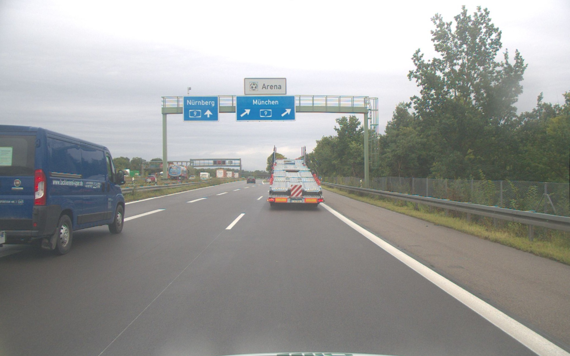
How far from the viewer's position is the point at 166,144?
4393cm

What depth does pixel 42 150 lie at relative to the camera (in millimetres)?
8078

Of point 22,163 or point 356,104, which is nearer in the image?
point 22,163

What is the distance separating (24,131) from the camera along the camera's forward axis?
750 cm

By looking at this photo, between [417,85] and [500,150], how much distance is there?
7.11 meters

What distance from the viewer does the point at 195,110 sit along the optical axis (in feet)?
144

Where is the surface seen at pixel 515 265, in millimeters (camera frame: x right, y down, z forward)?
(3953, 1511, 8385)

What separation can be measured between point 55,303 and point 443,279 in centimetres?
536

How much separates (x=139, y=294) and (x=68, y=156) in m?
4.19

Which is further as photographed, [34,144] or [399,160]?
[399,160]

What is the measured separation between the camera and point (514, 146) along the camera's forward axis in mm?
28509

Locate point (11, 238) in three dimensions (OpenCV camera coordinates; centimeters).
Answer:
(-399, 86, 686)

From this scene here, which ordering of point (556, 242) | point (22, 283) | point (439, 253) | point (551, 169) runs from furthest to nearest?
point (551, 169), point (556, 242), point (439, 253), point (22, 283)

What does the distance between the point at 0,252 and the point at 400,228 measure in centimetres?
1063

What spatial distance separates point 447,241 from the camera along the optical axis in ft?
37.8

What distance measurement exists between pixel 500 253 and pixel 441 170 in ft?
61.7

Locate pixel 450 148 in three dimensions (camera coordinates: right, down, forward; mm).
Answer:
(9802, -1538, 29278)

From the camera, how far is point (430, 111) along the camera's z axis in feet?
98.5

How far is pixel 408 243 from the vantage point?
1117 centimetres

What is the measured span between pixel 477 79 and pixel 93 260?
27429 mm

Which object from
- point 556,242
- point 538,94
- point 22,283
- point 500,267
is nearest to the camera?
point 22,283

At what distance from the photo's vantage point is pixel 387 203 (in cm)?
2555
